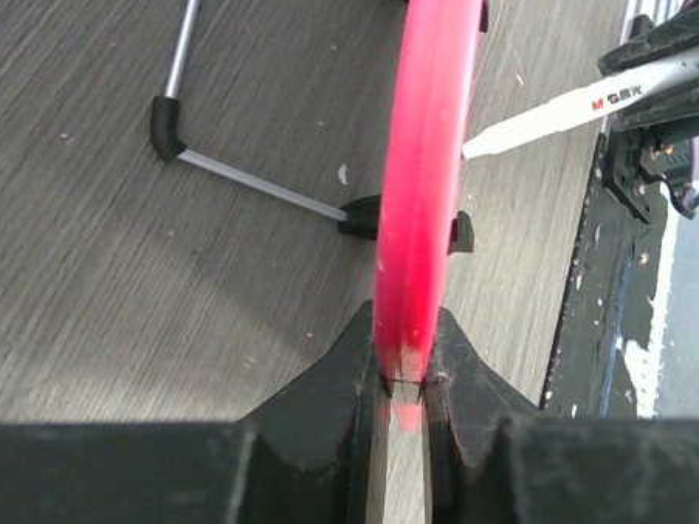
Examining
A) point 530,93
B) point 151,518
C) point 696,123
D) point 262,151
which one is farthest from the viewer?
point 696,123

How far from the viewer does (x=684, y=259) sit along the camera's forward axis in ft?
1.881

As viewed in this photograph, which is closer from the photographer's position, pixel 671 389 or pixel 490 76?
pixel 490 76

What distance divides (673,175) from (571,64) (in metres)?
0.152

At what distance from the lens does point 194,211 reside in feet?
0.929

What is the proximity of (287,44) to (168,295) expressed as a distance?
0.451 feet

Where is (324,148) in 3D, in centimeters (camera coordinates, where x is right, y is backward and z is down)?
(-1.1, -33.1, -5.6)

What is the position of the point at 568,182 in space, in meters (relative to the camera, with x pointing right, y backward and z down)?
(0.159, -0.471, -0.058)

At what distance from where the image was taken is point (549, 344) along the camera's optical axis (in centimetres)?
42.7

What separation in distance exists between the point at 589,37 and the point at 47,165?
0.437 meters

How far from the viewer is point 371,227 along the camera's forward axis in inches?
13.05

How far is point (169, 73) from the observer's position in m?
0.283

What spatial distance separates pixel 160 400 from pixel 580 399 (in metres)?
0.287

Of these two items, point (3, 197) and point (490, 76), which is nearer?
point (3, 197)

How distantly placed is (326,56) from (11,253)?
17.7cm

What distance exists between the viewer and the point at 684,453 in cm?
3.2

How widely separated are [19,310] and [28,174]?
4.8 cm

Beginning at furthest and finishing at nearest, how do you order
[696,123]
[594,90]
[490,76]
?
[696,123] > [490,76] > [594,90]

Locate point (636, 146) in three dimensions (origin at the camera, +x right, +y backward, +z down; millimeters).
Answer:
(238, -530, -96)

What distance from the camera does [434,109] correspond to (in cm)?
8.4

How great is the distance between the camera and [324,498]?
0.060 meters

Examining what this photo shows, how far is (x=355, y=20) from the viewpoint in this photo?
0.357m
